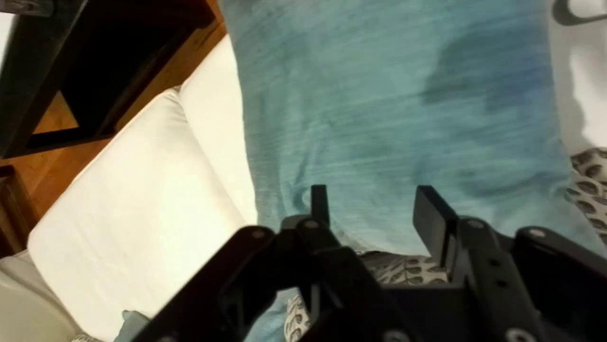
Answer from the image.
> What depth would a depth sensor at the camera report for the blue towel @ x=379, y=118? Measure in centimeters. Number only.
30
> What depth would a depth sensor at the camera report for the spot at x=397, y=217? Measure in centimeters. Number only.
33
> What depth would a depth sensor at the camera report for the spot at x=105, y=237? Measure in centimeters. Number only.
84
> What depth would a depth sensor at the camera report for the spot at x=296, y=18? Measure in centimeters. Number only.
33
